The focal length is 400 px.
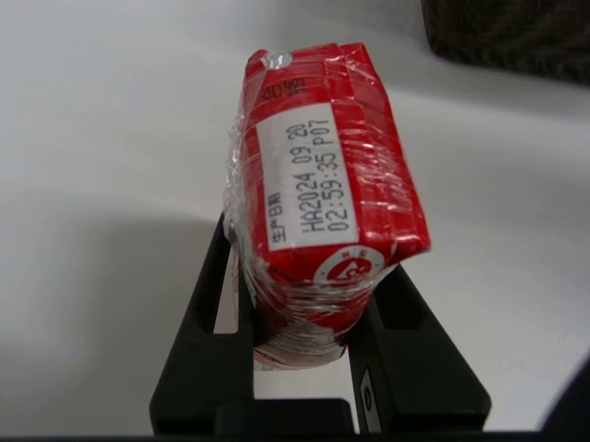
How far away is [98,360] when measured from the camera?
0.139 m

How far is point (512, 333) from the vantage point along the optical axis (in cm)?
16.1

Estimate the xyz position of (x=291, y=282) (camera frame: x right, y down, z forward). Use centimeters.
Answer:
(-0.1, 1.2, 7.7)

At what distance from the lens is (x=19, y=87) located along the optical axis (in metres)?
0.204

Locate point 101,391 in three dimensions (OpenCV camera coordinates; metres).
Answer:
(-0.069, 0.061, 0.134)

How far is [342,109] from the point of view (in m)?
0.089

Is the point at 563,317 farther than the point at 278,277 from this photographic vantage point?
Yes

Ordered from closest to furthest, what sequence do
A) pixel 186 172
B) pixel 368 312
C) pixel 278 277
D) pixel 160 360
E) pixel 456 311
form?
pixel 278 277
pixel 368 312
pixel 160 360
pixel 456 311
pixel 186 172

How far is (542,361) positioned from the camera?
0.513 ft

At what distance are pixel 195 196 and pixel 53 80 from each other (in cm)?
11.4

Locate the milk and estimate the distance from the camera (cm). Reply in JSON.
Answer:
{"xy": [324, 184], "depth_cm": 7.9}

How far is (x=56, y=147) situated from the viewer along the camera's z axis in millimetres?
186

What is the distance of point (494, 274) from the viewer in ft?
0.571

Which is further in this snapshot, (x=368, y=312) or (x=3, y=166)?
(x=3, y=166)

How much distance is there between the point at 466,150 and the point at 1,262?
8.74 inches

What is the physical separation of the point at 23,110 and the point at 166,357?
0.153m

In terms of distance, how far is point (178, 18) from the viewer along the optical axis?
0.246m
